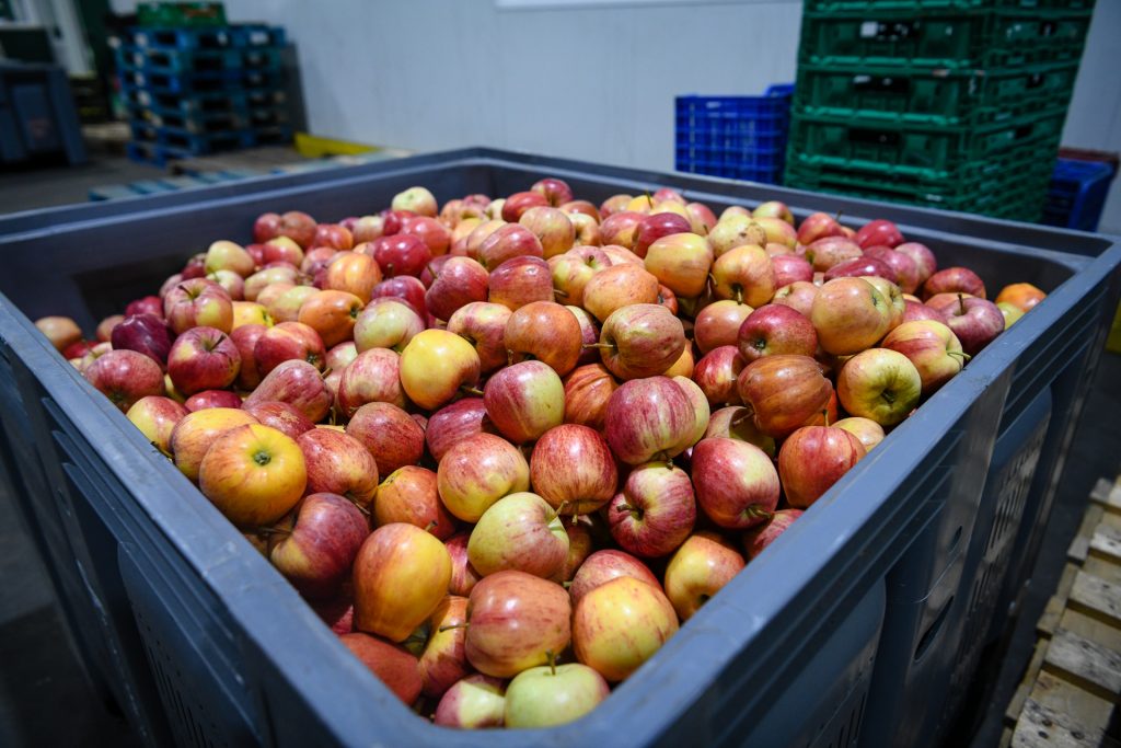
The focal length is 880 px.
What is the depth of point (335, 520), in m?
1.11
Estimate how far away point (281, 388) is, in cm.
133.4
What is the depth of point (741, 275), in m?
1.41
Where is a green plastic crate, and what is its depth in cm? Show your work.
Pixel: (943, 37)
Edge pixels: (801, 42), (1084, 35)
Apparent span = sqrt((1084 - 801)^2 + (42 - 35)^2) = 283 px
True span: about 66.6 cm
Distance from the camera = focal length * true span / apparent span = 880 * 66.6 / 283 = 207.1 cm
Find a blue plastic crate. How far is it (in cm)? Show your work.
Pixel: (735, 135)
Edge pixels: (675, 140), (788, 128)
Apparent span = sqrt((788 - 675)^2 + (140 - 128)^2) = 114 px
True span: about 31.1 cm
Distance from the camera = focal length * true span / apparent span = 880 * 31.1 / 114 = 240.1 cm
